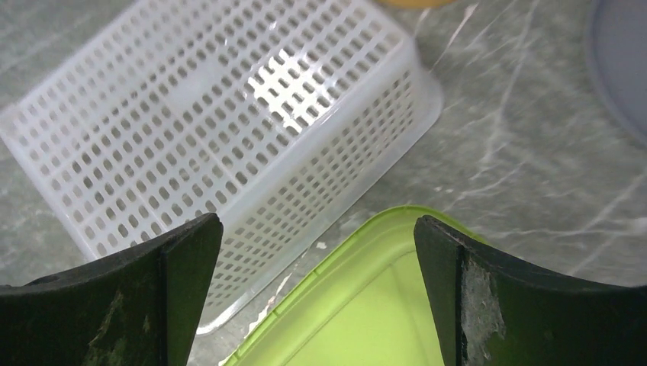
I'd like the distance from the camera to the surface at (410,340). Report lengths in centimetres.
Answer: Roughly 28.9 cm
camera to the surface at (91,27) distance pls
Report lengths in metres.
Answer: Roughly 0.380 m
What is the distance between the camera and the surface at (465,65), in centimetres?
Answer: Roughly 33.0 cm
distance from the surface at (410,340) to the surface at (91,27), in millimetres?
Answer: Roughly 481 mm
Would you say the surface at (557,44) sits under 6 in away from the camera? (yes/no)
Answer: No
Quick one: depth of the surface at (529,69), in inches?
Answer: Roughly 12.7 in
